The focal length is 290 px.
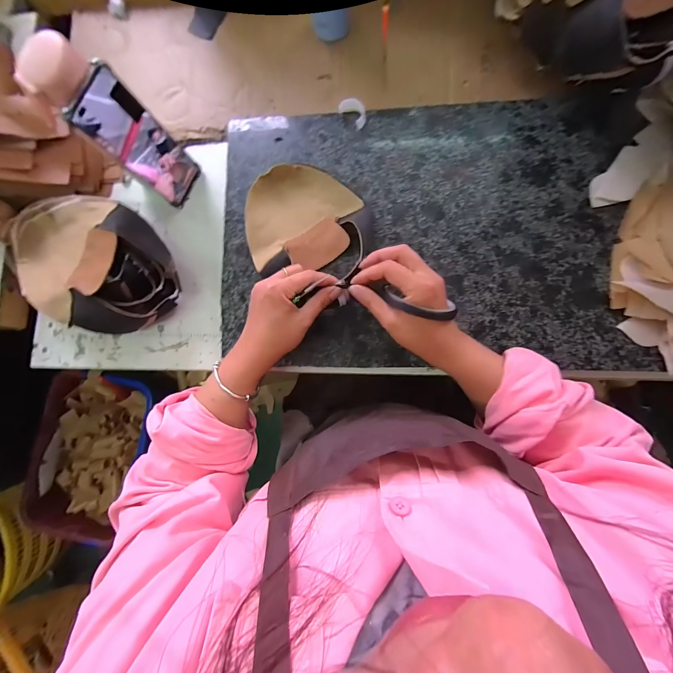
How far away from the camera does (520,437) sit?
301 mm

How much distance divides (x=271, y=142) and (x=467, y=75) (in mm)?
313

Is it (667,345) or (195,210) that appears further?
(195,210)

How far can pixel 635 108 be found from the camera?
0.395m

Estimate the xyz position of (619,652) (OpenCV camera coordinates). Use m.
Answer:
(0.131, 0.146, 0.134)

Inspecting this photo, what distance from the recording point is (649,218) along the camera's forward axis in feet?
1.216

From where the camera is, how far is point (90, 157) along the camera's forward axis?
1.517 feet

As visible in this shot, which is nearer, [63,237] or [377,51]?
[63,237]

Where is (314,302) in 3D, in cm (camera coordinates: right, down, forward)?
(-2.5, -3.9, 33.5)

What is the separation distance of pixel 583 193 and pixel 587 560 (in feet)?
1.420

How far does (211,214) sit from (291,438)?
385mm

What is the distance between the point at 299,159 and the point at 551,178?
1.168 feet

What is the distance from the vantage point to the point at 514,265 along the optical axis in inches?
15.29

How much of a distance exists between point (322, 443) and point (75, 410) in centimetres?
84.4

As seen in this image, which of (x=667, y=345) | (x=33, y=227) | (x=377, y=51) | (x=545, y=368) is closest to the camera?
(x=545, y=368)

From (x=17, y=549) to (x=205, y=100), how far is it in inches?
56.72

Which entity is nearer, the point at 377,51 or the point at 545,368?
the point at 545,368

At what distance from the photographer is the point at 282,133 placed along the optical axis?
44.1 cm

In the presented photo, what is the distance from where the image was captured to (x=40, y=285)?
15.41 inches

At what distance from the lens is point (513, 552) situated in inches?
7.13

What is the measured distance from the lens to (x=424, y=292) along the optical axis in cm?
29.6

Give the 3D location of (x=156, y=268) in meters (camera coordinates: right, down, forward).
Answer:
(-0.245, -0.092, 0.394)

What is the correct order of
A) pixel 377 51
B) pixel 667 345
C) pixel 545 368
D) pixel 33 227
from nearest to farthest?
pixel 545 368
pixel 667 345
pixel 33 227
pixel 377 51
